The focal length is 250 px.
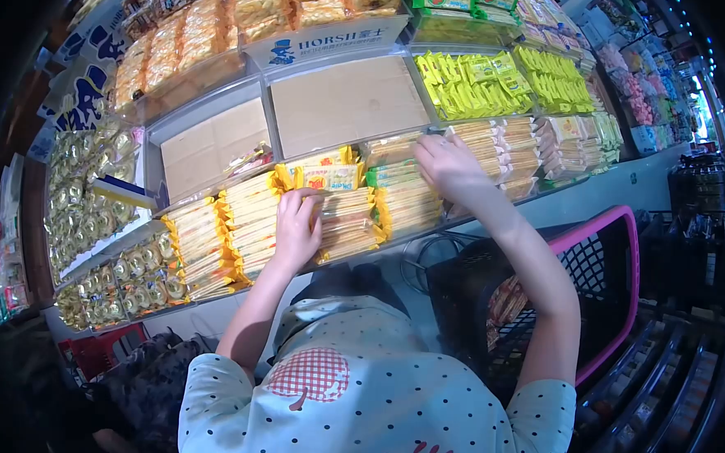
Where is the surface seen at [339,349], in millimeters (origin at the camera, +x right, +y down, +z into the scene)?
(-24, 121, 229)

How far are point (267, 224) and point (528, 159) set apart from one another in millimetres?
594

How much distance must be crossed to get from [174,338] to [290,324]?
5.017 feet

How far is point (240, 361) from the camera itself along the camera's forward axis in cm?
31.6

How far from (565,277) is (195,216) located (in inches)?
24.86

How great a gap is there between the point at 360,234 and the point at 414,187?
0.147 metres

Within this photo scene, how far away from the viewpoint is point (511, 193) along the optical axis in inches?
21.80

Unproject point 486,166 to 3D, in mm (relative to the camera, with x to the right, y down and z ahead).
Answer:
(260, -128, 479)

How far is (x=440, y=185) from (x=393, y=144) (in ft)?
0.550

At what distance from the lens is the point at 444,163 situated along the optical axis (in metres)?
0.304

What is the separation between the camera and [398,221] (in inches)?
19.69

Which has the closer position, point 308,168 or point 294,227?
point 294,227

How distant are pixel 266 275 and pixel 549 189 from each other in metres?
0.703

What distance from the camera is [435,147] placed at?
12.44 inches

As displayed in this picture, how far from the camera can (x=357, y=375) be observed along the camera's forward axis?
20.6 centimetres

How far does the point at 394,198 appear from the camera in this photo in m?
0.503

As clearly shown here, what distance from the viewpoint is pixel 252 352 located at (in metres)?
0.334

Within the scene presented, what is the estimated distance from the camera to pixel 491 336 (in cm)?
60.1

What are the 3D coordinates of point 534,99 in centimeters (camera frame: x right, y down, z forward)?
(42.6, -32.7, 47.0)
